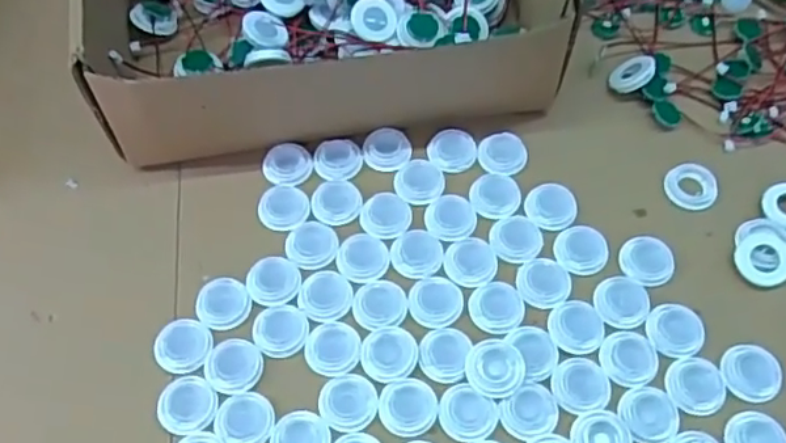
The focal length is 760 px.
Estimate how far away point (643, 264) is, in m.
0.318
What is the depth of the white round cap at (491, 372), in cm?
29.7
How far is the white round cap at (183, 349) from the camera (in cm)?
30.5
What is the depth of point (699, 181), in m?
0.340
